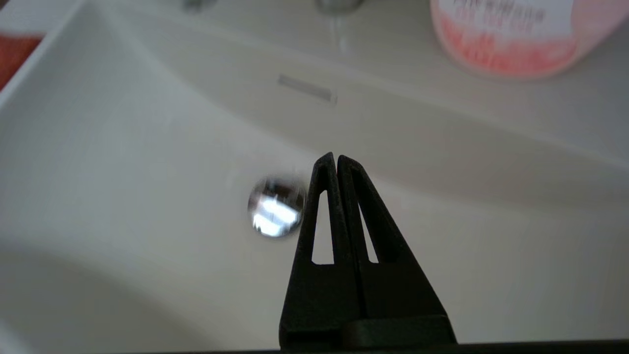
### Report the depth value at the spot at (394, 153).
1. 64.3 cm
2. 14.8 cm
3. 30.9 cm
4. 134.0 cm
3.

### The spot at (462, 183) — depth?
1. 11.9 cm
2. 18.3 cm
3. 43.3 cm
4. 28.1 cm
4.

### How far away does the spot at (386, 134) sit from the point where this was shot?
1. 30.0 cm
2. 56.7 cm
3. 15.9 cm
1.

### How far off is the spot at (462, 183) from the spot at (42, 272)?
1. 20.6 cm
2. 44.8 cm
2.

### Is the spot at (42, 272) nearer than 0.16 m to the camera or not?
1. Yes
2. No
2.

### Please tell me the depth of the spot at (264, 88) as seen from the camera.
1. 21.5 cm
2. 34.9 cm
2.

